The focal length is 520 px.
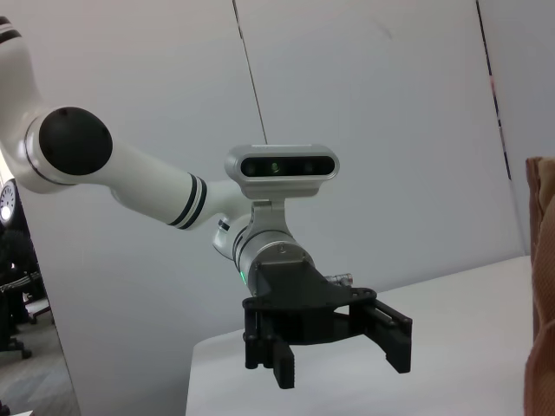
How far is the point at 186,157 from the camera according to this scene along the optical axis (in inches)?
33.44

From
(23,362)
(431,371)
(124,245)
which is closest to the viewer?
(431,371)

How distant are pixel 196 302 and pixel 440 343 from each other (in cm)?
40.7

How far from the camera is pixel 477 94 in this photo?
3.020 ft

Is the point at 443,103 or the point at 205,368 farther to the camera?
the point at 443,103

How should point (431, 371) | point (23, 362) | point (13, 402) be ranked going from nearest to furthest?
point (431, 371), point (13, 402), point (23, 362)

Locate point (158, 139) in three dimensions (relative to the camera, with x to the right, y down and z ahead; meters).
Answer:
(-0.200, -0.112, 0.840)

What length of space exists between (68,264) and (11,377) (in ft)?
8.35

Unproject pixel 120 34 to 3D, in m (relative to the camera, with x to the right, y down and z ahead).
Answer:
(-0.251, -0.271, 0.819)

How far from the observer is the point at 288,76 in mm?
864

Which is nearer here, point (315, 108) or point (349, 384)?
point (349, 384)

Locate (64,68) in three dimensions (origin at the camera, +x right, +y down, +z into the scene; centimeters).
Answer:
(-33.4, -21.4, 80.9)

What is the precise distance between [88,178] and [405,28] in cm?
62.8

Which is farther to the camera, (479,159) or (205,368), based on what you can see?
(479,159)

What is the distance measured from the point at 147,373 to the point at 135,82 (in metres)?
0.47

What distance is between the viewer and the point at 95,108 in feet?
2.69

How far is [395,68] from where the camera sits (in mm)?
896

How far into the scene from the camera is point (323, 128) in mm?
881

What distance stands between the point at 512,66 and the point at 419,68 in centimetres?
15.5

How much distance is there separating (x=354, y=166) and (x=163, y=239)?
0.34 m

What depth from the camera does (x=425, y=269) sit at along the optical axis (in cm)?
91.9

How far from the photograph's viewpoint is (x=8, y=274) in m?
3.67

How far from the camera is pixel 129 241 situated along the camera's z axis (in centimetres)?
84.9
